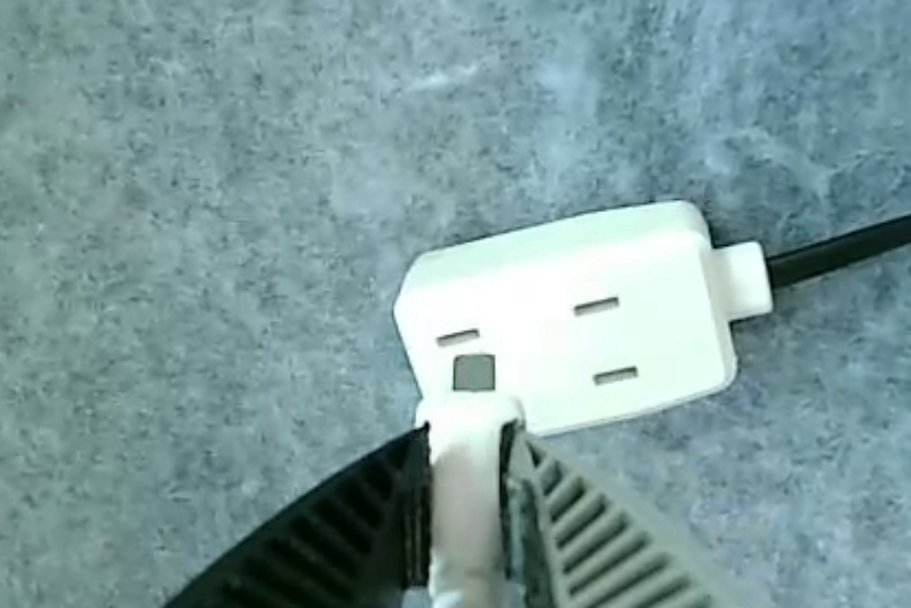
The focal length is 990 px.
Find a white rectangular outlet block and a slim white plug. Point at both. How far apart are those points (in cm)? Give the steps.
White rectangular outlet block: at (568, 313), depth ~ 15.0 cm
Slim white plug: at (463, 582), depth ~ 13.0 cm
Offset across the image ~ 3.8 cm
Depth offset = 15.0 - 13.0 = 2.0 cm
Distance = sqrt(offset across the image**2 + depth offset**2) = sqrt(3.8**2 + 2.0**2) = 4.3 cm
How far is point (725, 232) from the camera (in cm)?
16.2
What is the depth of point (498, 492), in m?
0.14
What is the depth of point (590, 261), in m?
0.15
